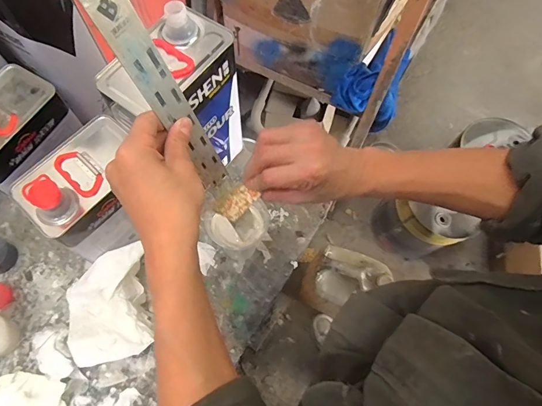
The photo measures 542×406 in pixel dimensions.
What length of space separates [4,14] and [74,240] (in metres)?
0.319

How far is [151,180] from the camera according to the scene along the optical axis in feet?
0.879

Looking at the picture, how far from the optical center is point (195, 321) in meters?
0.256

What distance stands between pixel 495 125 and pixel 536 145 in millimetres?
1116

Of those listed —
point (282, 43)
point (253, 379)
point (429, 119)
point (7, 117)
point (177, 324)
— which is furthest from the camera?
point (429, 119)

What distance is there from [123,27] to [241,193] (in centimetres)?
19.2

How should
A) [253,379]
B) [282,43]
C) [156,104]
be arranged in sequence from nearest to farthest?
[156,104]
[282,43]
[253,379]

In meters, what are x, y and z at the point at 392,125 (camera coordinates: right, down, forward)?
(0.532, -0.345, 1.671)

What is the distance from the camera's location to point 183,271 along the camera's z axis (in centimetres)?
26.3

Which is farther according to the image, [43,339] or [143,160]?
[43,339]

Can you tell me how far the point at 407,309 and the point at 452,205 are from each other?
0.130m

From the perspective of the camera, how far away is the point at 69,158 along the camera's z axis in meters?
0.469

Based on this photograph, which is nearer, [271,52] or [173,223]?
[173,223]

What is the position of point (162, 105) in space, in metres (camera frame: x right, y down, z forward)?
(-0.094, -0.084, 0.305)

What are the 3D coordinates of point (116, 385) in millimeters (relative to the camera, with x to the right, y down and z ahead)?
(-234, 276, 528)

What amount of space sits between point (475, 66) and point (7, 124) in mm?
2030

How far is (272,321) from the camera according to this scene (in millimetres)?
1368

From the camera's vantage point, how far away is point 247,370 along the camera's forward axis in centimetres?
132.5

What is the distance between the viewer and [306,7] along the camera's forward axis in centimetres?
71.4

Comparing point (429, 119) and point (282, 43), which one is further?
point (429, 119)

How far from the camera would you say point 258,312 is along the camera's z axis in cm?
58.9

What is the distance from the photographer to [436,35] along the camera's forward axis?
6.048 ft

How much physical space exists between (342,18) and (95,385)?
0.772 m
